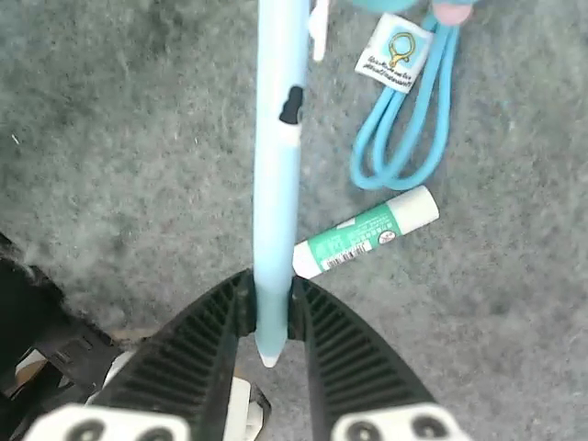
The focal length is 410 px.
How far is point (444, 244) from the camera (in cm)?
23.9
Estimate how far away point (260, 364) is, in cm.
25.9
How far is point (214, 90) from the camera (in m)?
0.203
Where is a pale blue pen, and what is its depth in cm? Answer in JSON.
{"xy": [277, 138], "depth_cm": 9.7}
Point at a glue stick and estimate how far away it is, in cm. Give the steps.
Location: (368, 241)
Edge pixels: (355, 216), (371, 250)
Span in pixels = √((371 - 355)² + (250 - 216)²) = 38 px
Real span ≈ 2.0 cm
Depth = focal length · real span / span in pixels = 410 · 2.0 / 38 = 21.6 cm
